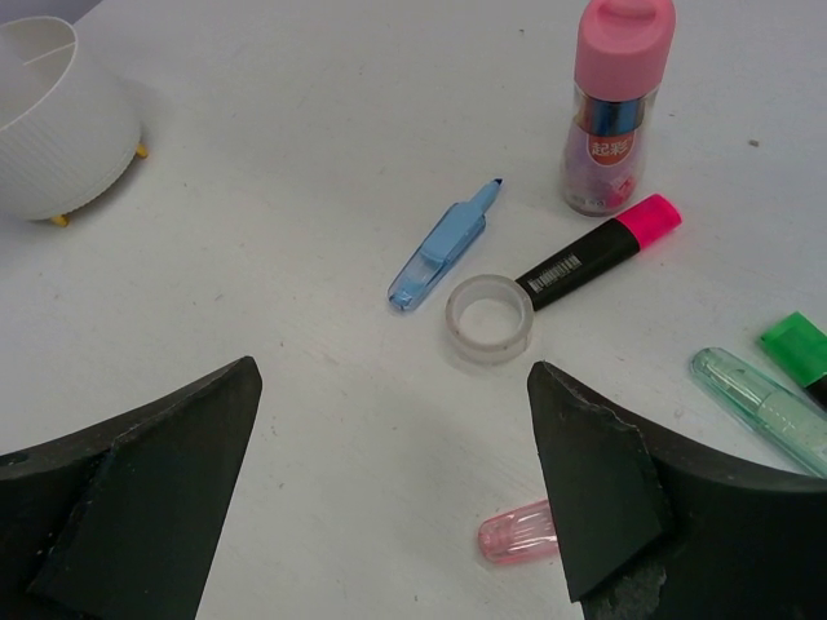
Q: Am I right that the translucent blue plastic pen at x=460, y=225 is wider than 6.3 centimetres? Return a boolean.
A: false
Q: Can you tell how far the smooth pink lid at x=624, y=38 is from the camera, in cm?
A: 22.2 centimetres
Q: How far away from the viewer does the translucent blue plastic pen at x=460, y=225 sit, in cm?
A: 32.9 centimetres
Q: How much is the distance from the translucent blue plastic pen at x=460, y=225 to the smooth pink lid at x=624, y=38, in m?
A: 0.140 metres
